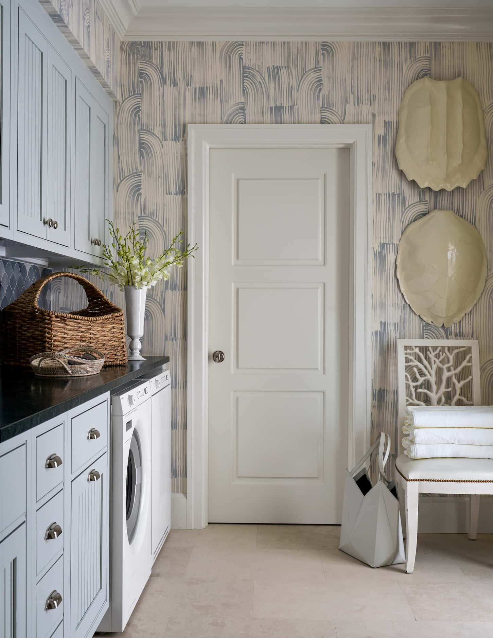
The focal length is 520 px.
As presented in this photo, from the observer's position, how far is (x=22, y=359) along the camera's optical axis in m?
2.04

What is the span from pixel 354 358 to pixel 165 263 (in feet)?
3.69

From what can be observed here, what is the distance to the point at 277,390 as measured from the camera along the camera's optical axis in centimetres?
292

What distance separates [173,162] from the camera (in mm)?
2867

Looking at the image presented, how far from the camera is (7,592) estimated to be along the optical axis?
1070mm

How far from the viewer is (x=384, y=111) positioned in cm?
284

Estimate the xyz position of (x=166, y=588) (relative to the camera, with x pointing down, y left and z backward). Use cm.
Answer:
(112, 33, -217)

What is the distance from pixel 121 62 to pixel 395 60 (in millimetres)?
1490

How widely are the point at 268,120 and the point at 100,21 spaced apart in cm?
95

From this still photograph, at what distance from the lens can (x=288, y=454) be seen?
293 centimetres

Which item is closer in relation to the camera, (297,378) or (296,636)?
(296,636)

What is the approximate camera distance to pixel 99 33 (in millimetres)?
2453

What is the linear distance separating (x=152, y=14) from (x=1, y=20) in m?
1.37

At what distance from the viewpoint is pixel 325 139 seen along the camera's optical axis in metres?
2.82

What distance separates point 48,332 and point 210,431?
1280 millimetres

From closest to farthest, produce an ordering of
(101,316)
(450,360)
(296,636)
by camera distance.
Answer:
(296,636)
(101,316)
(450,360)

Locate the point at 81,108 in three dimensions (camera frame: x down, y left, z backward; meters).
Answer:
(-0.93, 0.73, -2.31)

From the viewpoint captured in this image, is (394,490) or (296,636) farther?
(394,490)

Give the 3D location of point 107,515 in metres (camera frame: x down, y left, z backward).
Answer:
(0.65, 0.46, -1.73)

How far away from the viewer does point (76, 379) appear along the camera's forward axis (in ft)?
5.90

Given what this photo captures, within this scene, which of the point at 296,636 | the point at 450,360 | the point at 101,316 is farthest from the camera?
the point at 450,360

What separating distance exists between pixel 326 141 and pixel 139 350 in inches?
58.9
